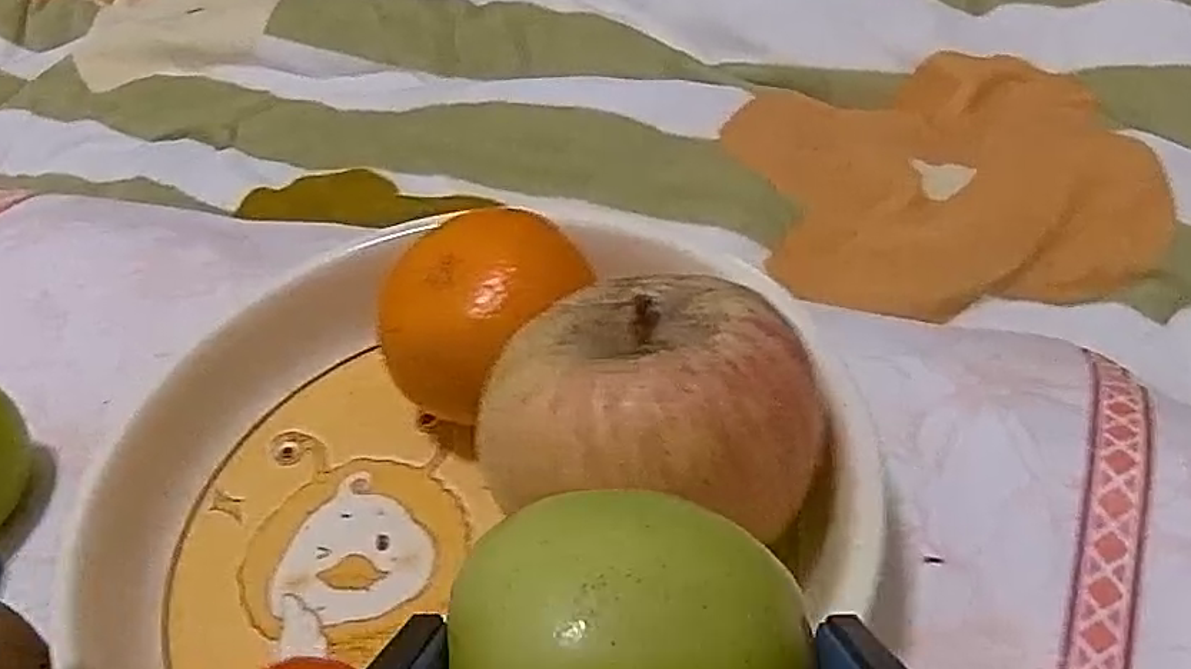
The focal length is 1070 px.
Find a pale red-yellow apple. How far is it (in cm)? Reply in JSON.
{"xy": [678, 386], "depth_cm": 20.5}
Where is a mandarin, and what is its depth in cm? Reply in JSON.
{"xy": [479, 276], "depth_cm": 26.4}
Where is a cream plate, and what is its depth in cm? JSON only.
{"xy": [272, 438], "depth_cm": 29.6}
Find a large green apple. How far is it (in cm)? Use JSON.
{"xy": [629, 651], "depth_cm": 11.9}
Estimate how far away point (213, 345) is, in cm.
28.9
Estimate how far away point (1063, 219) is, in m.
0.561
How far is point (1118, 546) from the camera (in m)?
0.239
